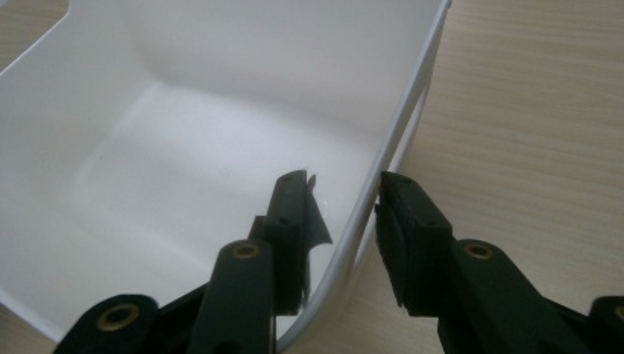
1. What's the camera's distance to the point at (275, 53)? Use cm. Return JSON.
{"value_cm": 24.9}
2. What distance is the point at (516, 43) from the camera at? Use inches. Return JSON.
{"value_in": 11.2}
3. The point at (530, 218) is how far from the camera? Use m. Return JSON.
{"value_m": 0.218}
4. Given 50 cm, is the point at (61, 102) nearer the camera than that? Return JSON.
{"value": true}
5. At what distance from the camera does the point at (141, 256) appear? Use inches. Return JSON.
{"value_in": 9.0}
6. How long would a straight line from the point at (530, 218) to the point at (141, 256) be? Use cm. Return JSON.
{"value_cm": 26.6}
